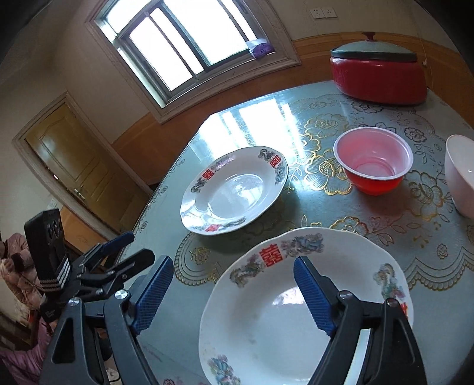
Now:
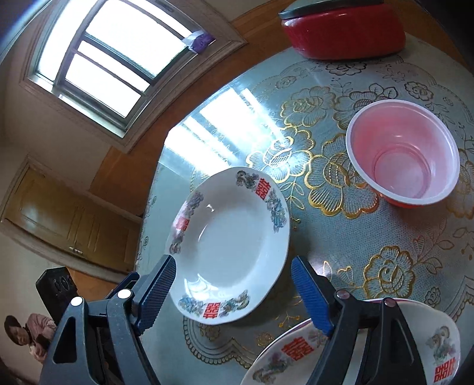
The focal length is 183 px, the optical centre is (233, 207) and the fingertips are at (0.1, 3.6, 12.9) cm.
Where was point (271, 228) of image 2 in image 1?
[273, 183]
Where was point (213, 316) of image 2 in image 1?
[213, 230]
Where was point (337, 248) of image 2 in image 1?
[314, 210]
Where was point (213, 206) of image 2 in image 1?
[235, 169]
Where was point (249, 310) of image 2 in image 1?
[244, 224]
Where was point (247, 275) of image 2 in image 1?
[246, 211]
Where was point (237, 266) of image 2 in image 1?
[241, 207]
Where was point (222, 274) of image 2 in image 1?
[227, 211]
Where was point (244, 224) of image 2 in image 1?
[254, 182]
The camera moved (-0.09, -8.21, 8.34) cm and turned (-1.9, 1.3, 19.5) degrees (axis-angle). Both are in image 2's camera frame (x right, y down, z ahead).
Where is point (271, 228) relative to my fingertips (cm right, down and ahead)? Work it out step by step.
Match in image 1: (273, 183)
Lens distortion: small
Without the rotation = (273, 183) rotated by (1.9, -1.3, -19.5) degrees = (258, 166)
Shift in y = 166 − 228 = -62 px
Pixels from centre = 166 − 207 = -41 px
Depth = (focal length × move down − pixels from centre × move ahead) ÷ shift = (183 × (-8.21) − (-41) × 8.34) ÷ (-62) = (-1502.43 − (-341.94)) ÷ (-62) = -1160.49 ÷ (-62) = 18.7 cm
Right of the camera = (x − centre x) × depth ÷ focal length = (271 − 233) × 18.7 ÷ 183 = 3.9 cm
Down from the camera = (y − centre y) × depth ÷ focal length = (228 − 207) × 18.7 ÷ 183 = 2.1 cm
Offset = (right, down, depth) − fingertips = (3.9, 2.1, 18.7) − (0.1, 3.6, 12.9) = (3.8, -1.5, 5.8) cm
Between the fingers? no
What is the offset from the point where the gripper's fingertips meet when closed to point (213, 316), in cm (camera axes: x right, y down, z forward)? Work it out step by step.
Match in image 1: (213, 230)
Lens distortion: too large to triangulate
Depth ≈ 16.8 cm
Right of the camera ≈ -2.1 cm
Down from the camera ≈ 11.5 cm
Offset = (right, down, depth) − fingertips = (-2.1, 11.5, 16.8) − (0.1, 3.6, 12.9) = (-2.2, 7.9, 3.9) cm
Between the fingers? no
